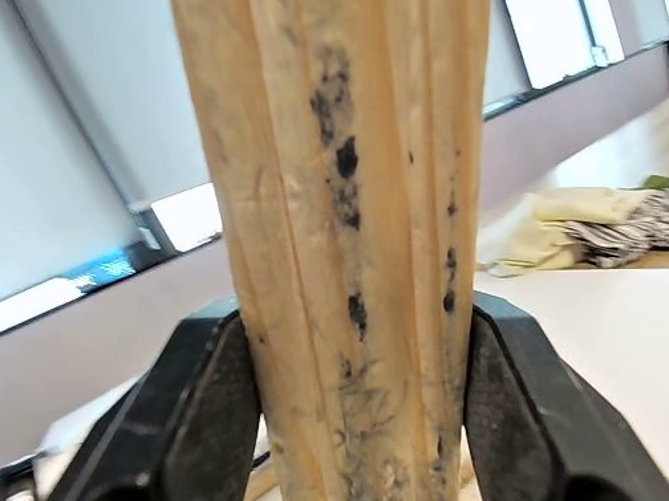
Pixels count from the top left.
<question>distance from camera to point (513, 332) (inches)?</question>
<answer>2.6 in</answer>
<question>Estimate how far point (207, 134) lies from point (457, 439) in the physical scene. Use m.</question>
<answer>0.072 m</answer>
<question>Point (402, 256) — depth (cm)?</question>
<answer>6.5 cm</answer>
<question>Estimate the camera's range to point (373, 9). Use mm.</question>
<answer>57 mm</answer>
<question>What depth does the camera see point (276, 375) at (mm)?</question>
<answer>72 mm</answer>
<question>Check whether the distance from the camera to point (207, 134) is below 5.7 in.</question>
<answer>yes</answer>
